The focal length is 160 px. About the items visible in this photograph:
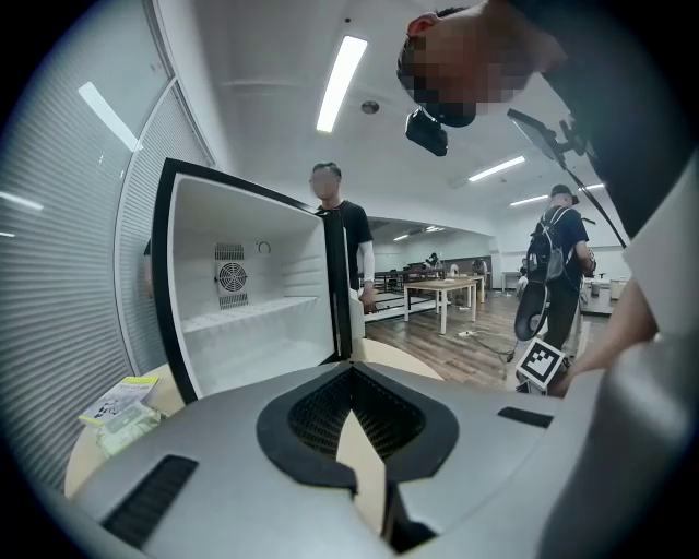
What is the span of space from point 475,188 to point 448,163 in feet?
5.452

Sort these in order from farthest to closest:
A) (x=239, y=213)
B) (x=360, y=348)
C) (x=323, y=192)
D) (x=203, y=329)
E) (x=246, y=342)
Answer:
(x=323, y=192) > (x=360, y=348) > (x=246, y=342) > (x=239, y=213) > (x=203, y=329)

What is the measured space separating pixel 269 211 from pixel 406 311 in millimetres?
3276

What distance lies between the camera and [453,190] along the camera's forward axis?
374.0 cm

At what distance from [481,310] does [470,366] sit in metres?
2.576

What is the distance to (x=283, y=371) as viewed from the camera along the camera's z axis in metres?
0.384

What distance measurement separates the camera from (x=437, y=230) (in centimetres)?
504.9

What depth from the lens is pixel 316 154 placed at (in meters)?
2.547

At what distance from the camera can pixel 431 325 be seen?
9.162ft

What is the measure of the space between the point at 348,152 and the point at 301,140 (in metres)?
0.906

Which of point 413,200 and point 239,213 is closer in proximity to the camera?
point 239,213

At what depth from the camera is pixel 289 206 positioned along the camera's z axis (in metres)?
0.366

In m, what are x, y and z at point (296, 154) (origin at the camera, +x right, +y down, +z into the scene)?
(-0.914, -2.292, 2.442)

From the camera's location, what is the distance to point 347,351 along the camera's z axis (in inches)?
19.91

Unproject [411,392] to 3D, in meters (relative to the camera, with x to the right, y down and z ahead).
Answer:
(0.030, 0.053, 0.068)

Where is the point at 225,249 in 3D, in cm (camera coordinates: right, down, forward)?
(-35.2, -9.6, 40.8)

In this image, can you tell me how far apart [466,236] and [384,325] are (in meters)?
5.040

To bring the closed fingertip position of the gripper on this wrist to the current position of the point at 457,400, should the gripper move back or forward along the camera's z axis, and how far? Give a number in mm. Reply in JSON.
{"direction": "back", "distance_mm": 54}

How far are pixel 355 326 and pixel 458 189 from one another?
5258 mm

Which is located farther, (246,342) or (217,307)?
(246,342)

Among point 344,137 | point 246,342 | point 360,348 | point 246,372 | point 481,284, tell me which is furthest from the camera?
point 481,284

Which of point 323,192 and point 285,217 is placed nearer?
point 285,217

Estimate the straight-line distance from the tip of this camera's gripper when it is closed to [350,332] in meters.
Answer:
0.413

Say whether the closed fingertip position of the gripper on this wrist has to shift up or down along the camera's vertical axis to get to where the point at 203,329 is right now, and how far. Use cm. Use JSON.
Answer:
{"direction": "down", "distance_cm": 2.6}

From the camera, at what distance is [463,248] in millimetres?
5269

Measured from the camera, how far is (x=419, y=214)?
11.618 ft

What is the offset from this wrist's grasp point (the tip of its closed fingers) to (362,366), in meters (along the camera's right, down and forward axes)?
(0.001, 0.000, -0.012)
